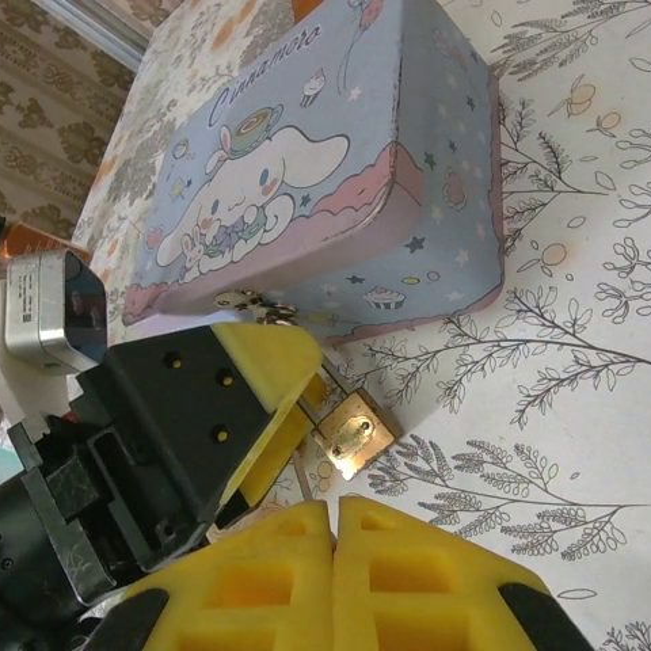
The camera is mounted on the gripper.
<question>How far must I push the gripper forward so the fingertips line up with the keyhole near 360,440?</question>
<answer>10.0 centimeters.</answer>
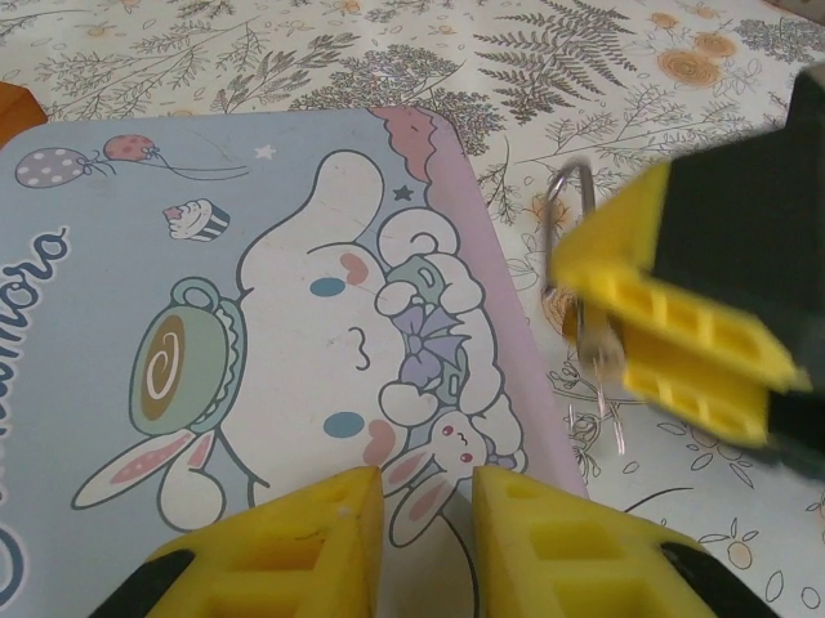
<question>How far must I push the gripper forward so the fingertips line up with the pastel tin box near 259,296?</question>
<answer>3.9 centimeters.</answer>
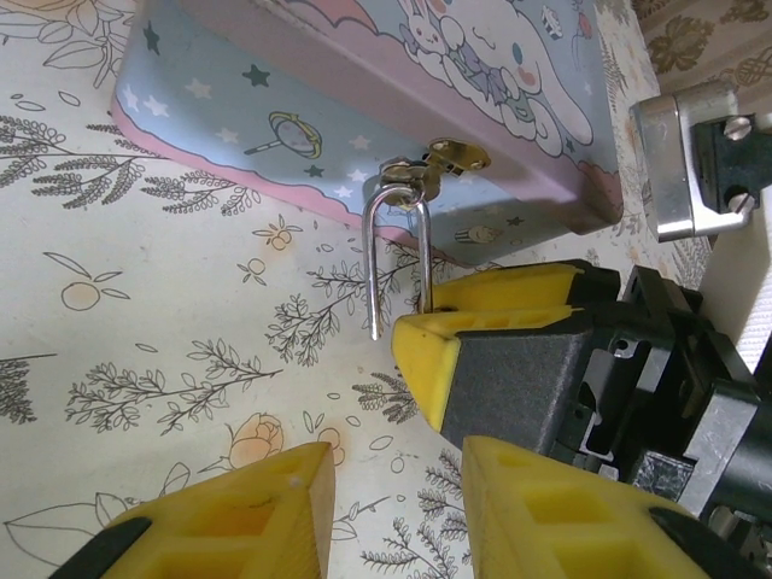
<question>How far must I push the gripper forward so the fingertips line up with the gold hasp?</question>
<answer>7.4 centimeters.</answer>
